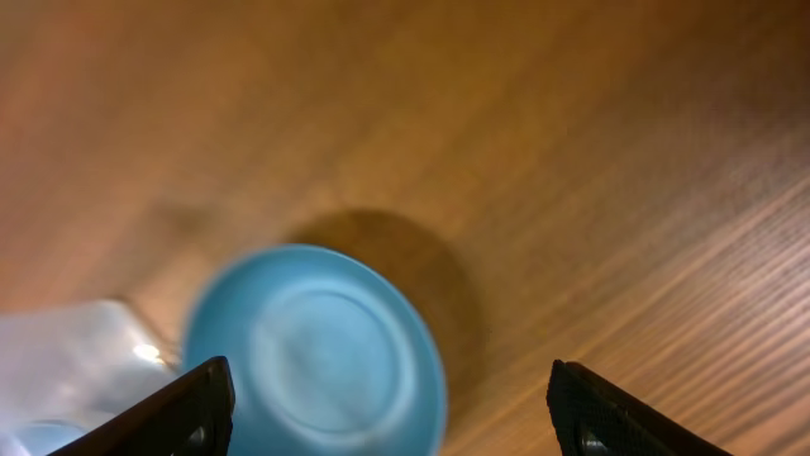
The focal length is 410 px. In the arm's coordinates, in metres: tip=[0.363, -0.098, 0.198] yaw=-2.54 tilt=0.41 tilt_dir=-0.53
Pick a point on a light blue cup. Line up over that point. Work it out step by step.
Light blue cup: at (319, 333)
Going straight down, the gripper lands at: (455, 258)
Gap right in the image ≈ -0.106 m
Gap up in the image ≈ -0.064 m
Image right, in the arm's axes = (cos(yaw), sin(yaw)) = (cos(-2.54), sin(-2.54)) = (-0.824, -0.566)
Image up, in the arm's axes = (-sin(yaw), cos(yaw)) = (0.566, -0.824)
Move = gap right × image right + gap up × image up = -0.106 × (-0.824, -0.566) + (-0.064) × (0.566, -0.824) = (0.051, 0.113) m
Goal = tip + move = (0.363, -0.098) + (0.051, 0.113) = (0.414, 0.015) m
Length of the move = √(0.051² + 0.113²) = 0.124 m
Lined up already (within 0.02 m)? 0.124 ≥ 0.02, so no
